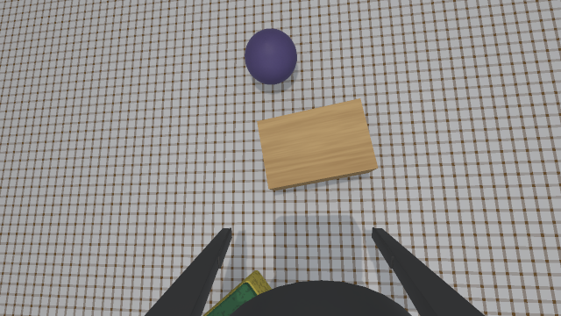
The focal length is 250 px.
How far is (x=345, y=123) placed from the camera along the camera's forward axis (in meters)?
0.179

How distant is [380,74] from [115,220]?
0.266 meters

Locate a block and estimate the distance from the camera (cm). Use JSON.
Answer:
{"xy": [316, 146], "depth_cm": 17.9}

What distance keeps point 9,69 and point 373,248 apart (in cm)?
40.5

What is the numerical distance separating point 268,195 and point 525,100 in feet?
0.701

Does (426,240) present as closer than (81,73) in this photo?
Yes

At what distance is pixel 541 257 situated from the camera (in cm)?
17.8

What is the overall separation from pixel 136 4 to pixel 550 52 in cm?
37.5

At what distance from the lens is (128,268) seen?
8.57 inches

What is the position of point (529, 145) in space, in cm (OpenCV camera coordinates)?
(18.8, -1.0, 19.0)

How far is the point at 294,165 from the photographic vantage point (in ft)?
0.588

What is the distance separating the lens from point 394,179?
7.86 inches

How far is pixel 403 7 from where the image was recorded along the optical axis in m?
0.221

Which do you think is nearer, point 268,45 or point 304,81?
point 268,45

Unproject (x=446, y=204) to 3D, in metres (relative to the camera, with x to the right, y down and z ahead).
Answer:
(0.126, 0.035, 0.192)

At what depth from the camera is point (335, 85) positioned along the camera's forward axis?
21.9cm

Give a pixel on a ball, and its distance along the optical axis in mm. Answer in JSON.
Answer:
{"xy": [271, 56], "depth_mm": 187}

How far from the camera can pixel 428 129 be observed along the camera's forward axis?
0.202 meters
